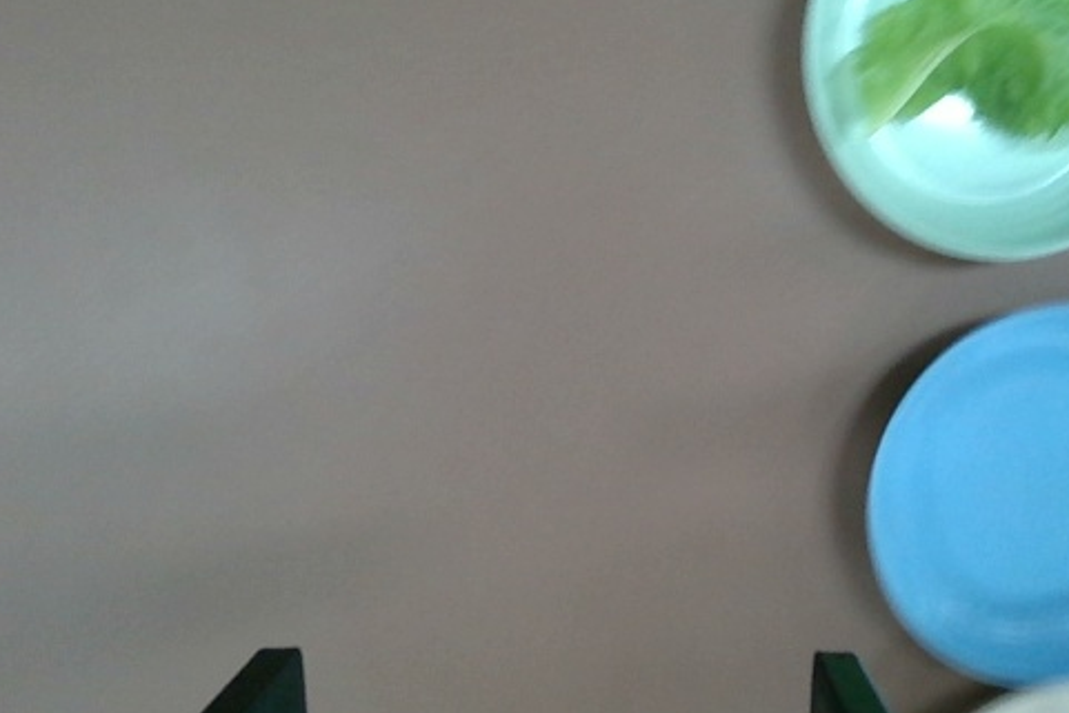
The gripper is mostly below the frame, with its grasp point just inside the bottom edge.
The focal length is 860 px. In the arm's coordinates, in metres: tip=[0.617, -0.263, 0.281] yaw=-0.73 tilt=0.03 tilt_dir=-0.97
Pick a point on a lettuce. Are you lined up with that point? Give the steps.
Lettuce: pixel (1027, 12)
Spot straight below the gripper: (574, 441)
Gap right in the picture ≈ 0.220 m
Gap up in the picture ≈ 0.206 m
Picture right, in the arm's axes = (cos(yaw), sin(yaw)) = (cos(-0.73), sin(-0.73)) = (0.745, -0.667)
Picture up, in the arm's axes = (-sin(yaw), cos(yaw)) = (0.667, 0.745)
Move = gap right × picture right + gap up × picture up = 0.220 × (0.745, -0.667) + 0.206 × (0.667, 0.745) = (0.301, 0.007) m
New position = tip + move = (0.617, -0.263) + (0.301, 0.007) = (0.918, -0.256) m
Length of the move = √(0.301² + 0.007²) = 0.301 m
Lined up (within 0.02 m)? 0.301 ≥ 0.02, so no
